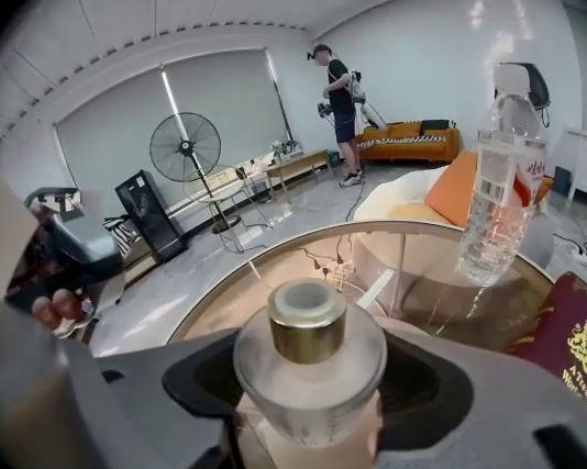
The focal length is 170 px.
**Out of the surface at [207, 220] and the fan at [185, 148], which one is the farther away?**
the surface at [207, 220]

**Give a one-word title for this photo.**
Gripping

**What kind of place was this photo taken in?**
An indoor room with pale walls

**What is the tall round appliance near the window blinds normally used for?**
It is used to move air around and cool people down.

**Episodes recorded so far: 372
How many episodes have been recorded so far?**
So far, 372 episodes have been recorded.

